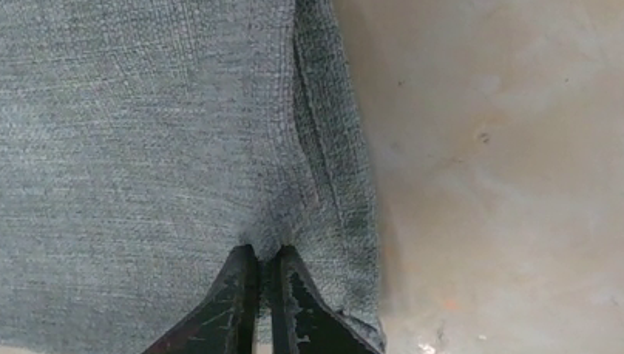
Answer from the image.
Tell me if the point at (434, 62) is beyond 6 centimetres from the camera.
Yes.

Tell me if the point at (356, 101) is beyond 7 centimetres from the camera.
Yes.

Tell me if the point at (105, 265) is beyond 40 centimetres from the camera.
No.

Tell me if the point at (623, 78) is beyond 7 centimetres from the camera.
Yes.

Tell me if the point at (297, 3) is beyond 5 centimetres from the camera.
Yes.

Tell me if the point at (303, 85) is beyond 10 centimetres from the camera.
Yes.

